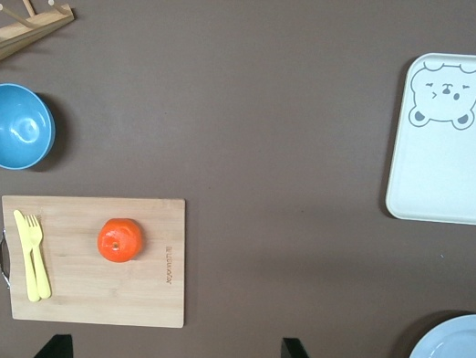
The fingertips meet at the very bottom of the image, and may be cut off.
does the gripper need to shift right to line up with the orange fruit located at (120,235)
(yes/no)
no
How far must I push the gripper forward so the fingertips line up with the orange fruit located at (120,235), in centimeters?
Around 41.0 centimeters to go.
